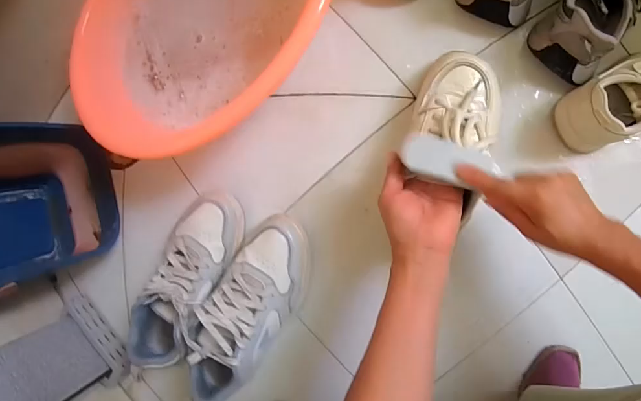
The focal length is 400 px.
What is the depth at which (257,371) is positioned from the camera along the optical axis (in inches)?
20.37

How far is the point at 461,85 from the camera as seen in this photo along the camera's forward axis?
0.419 meters

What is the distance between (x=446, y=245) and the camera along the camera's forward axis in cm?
35.3

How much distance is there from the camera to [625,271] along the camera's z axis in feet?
0.887

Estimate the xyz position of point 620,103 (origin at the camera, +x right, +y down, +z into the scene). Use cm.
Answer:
(35.1, -13.8, 37.6)

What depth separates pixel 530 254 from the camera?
1.505 feet

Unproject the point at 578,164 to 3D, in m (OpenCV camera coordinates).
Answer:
(0.330, -0.059, 0.440)

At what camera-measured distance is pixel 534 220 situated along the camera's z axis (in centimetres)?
31.1

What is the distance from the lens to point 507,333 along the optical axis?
454mm

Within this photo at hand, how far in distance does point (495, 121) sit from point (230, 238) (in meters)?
0.350

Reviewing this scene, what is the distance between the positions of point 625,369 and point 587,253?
1.056 feet

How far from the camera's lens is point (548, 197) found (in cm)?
30.7

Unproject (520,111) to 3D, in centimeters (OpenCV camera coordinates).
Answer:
(24.1, -12.0, 44.5)

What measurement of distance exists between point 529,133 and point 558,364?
1.004 feet

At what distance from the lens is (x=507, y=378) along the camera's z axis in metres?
0.443
